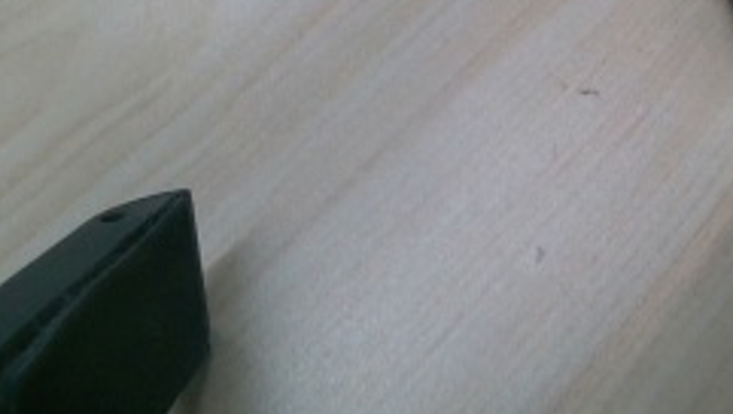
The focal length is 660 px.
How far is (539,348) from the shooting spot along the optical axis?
9.7 centimetres

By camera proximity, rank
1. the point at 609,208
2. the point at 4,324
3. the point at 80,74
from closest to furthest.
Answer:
the point at 4,324 < the point at 609,208 < the point at 80,74

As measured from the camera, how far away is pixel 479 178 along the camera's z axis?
108 millimetres

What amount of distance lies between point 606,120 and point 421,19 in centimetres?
3.9

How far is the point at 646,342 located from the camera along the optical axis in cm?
9.5

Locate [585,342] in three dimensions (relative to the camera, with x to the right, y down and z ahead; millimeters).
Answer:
(33, 20, 96)

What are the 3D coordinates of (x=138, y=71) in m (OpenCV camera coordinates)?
(-0.041, -0.025, 0.123)

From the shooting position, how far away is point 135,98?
12.1 cm

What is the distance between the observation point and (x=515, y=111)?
0.369 ft

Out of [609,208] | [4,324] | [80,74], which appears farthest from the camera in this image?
[80,74]

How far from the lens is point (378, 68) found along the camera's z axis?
4.67 inches

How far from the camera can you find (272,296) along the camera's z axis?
10.5cm

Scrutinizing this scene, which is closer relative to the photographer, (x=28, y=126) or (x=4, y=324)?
(x=4, y=324)

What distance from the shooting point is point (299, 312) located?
0.103 m

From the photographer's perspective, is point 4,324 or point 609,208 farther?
point 609,208

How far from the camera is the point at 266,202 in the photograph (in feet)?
0.364

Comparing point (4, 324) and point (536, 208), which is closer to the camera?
point (4, 324)

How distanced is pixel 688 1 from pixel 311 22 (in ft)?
0.235

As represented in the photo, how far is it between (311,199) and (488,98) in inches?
1.38

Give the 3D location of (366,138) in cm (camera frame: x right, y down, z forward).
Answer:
(0.0, -1.2, 11.4)

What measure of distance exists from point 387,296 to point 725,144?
62mm

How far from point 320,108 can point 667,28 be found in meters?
0.065

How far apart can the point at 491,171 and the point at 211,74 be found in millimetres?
53
